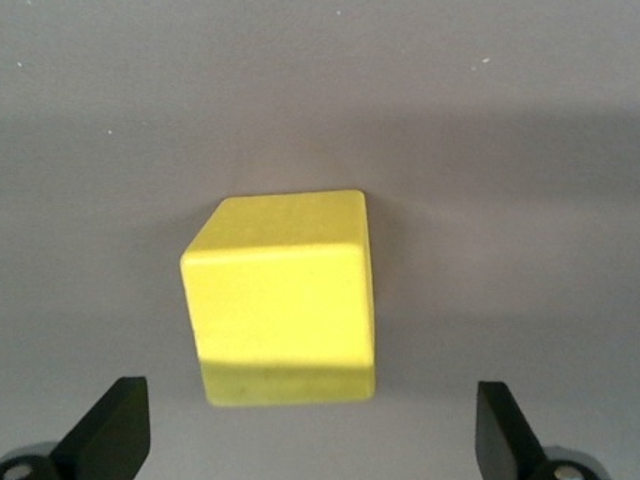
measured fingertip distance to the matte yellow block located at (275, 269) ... 4.5 cm.
